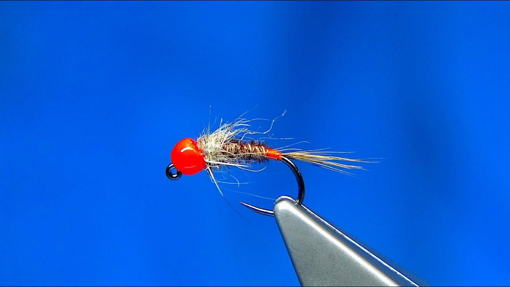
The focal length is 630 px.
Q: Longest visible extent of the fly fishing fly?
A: Roughly 1.8cm
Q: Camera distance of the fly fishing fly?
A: Roughly 5.8cm
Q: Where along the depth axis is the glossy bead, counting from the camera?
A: Roughly 5.7cm
